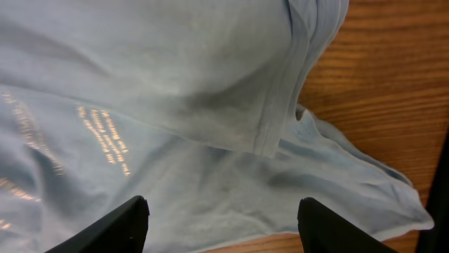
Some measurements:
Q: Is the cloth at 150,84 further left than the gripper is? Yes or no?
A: yes
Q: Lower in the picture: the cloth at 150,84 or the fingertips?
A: the fingertips
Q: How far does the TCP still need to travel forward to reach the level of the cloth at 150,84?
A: about 11 cm
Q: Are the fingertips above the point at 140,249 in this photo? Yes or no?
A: yes
